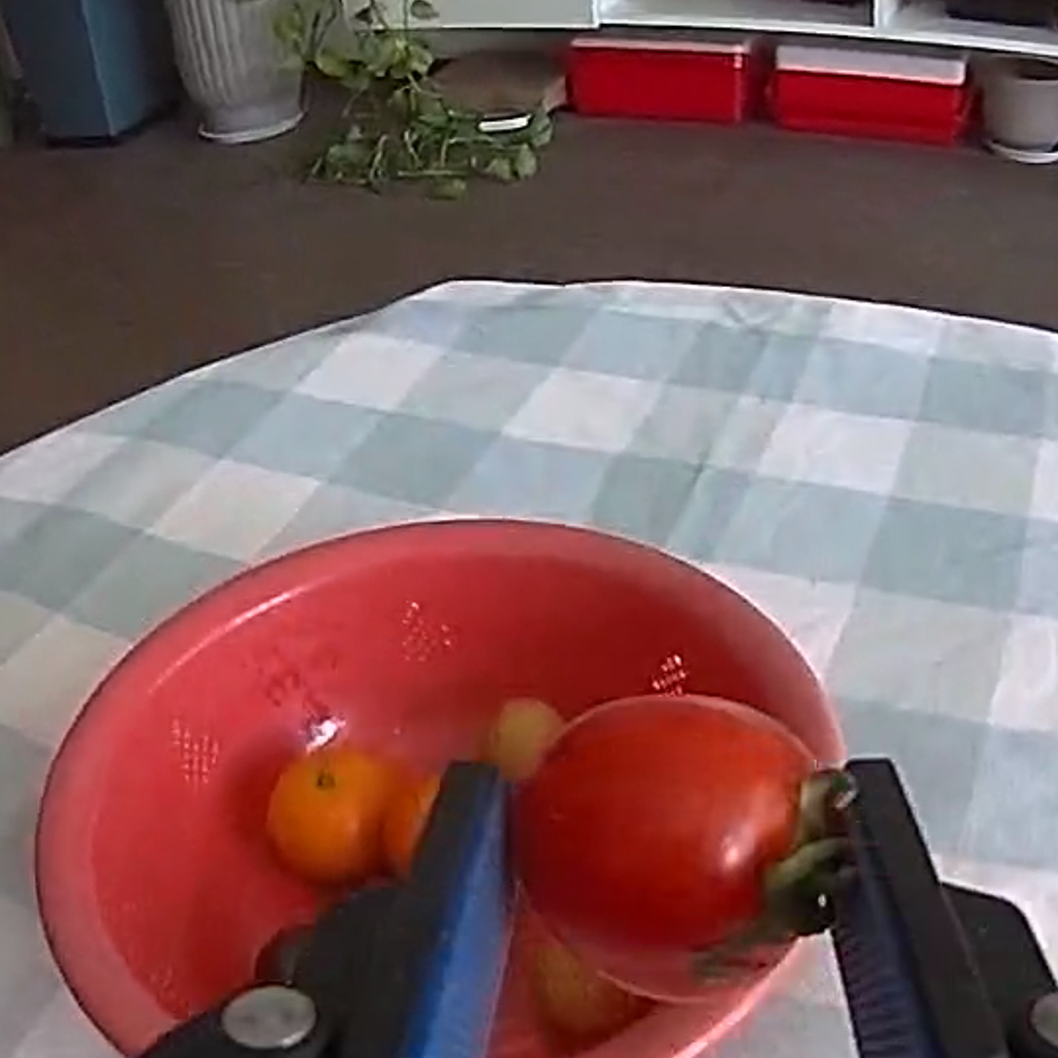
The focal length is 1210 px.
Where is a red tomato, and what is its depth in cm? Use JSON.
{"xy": [676, 848], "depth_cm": 10.7}
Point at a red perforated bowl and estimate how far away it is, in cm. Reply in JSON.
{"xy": [391, 636], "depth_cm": 35.1}
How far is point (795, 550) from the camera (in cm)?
42.7
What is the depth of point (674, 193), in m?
1.914
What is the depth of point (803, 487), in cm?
45.7
